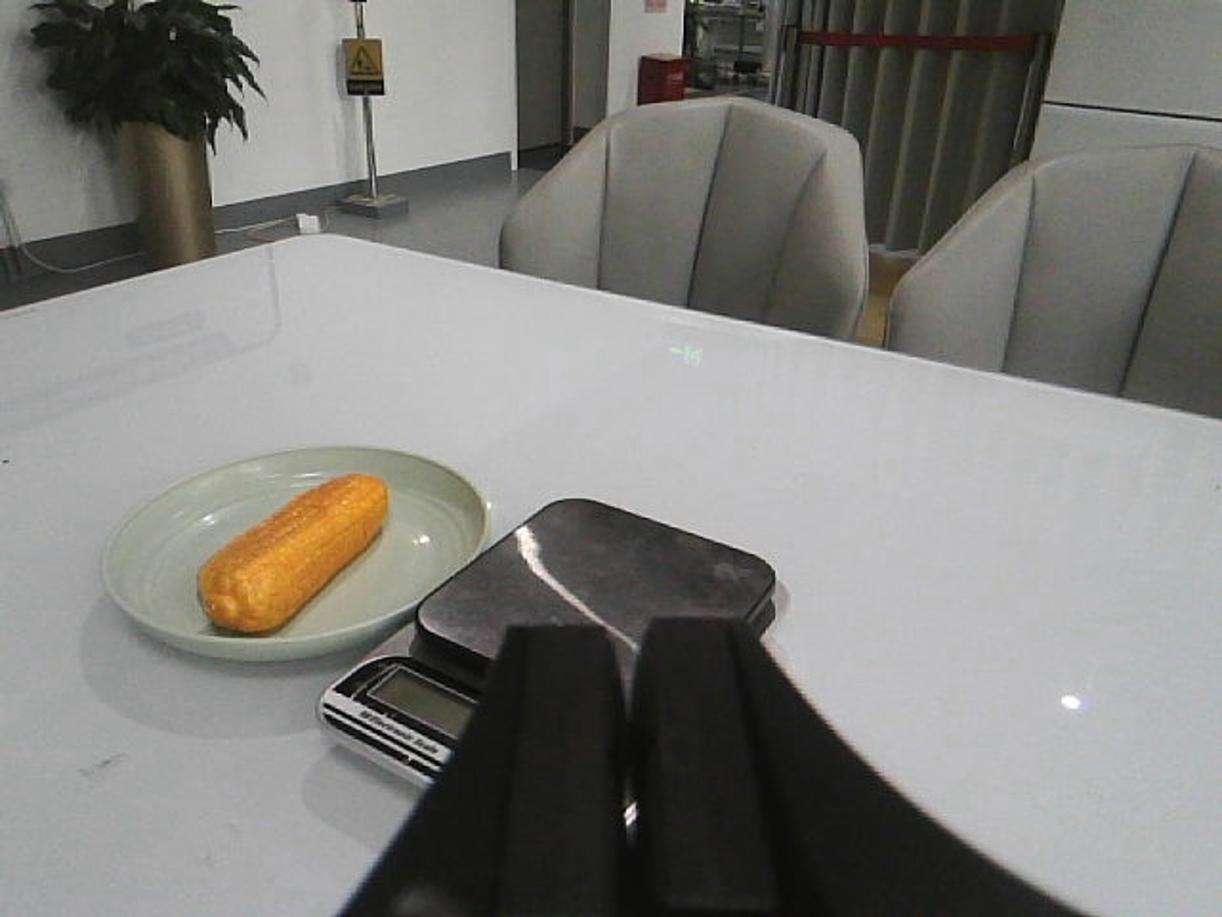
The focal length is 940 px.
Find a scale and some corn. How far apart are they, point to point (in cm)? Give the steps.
Scale: at (587, 562), depth ≈ 47.5 cm
Corn: at (273, 568), depth ≈ 45.6 cm
Difference across the image ≈ 15.1 cm
Depth difference = 47.5 - 45.6 = 1.9 cm
Straight-line distance = √(difference across the image² + depth difference²) = √(15.1² + 1.9²) = 15.2 cm
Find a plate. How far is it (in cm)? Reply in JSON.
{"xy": [434, 530], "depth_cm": 55.2}
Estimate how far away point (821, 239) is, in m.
1.11
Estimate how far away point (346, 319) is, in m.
0.91
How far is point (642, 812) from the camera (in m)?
0.08
